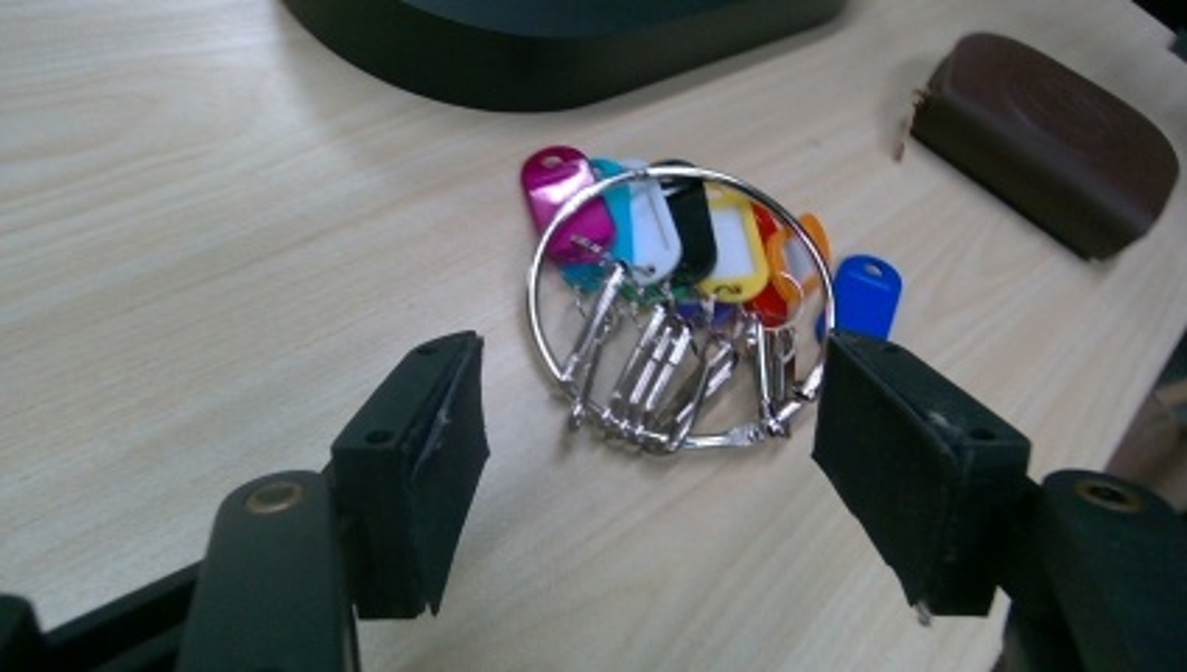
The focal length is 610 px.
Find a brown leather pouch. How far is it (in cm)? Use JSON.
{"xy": [1048, 135], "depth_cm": 24.0}
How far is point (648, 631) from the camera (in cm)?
13.4
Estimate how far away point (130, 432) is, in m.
0.12
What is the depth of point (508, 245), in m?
0.17
